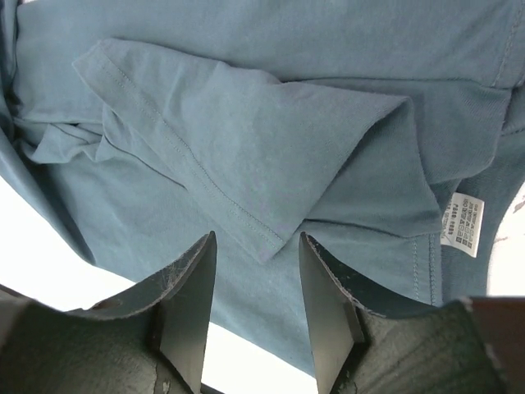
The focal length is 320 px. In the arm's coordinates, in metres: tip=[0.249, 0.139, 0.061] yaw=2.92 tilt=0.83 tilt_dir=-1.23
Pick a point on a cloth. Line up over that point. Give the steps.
Cloth: pixel (165, 122)
Spot straight below the gripper: (299, 219)
Error right in the image ≈ -0.094 m
Error up in the image ≈ 0.058 m
Image right, in the arm's axes = (cos(yaw), sin(yaw)) = (cos(2.92), sin(2.92)) = (-0.976, 0.220)
Image up, in the arm's axes = (-sin(yaw), cos(yaw)) = (-0.220, -0.976)
Move = error right · image right + error up · image up = -0.094 · (-0.976, 0.220) + 0.058 · (-0.220, -0.976) = (0.079, -0.077) m
Target = tip + move = (0.249, 0.139) + (0.079, -0.077) = (0.328, 0.062) m
Distance to move = √(0.079² + (-0.077)²) = 0.110 m
Lined up already (within 0.02 m)? 0.110 ≥ 0.02, so no
